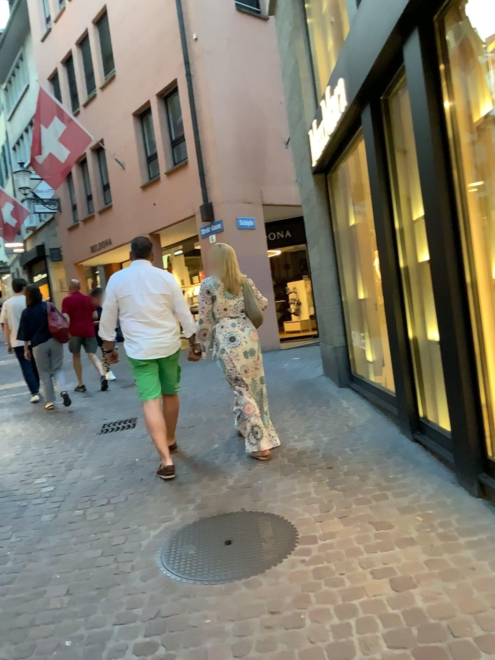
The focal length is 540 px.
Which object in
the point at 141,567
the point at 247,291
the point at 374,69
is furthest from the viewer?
the point at 247,291

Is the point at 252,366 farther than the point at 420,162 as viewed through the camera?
Yes

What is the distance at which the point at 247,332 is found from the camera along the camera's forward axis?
13.6 ft

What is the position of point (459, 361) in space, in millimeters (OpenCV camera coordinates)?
(1136, 204, 2904)

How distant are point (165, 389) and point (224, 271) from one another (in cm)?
101

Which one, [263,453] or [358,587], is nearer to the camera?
[358,587]

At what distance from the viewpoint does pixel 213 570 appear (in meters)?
2.56

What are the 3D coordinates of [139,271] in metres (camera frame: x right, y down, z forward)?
(-0.79, -0.38, 4.01)

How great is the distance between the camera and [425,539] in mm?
2537

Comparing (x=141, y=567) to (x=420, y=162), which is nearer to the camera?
(x=141, y=567)

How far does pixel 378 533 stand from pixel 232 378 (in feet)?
5.87

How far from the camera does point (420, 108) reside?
113 inches

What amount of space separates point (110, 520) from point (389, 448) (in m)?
1.93

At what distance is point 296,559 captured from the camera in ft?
8.36

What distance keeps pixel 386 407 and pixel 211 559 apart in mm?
2554

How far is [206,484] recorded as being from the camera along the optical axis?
367 cm

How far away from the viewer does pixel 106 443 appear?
4953 mm

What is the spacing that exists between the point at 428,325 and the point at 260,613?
2284 millimetres

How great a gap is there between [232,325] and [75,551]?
1.92m

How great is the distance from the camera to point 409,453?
12.0 feet

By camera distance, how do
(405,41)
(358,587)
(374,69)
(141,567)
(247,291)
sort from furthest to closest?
(247,291) → (374,69) → (405,41) → (141,567) → (358,587)

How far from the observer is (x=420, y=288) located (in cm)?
385

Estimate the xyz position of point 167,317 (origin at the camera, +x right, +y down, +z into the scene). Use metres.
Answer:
(-0.58, -0.04, 3.98)
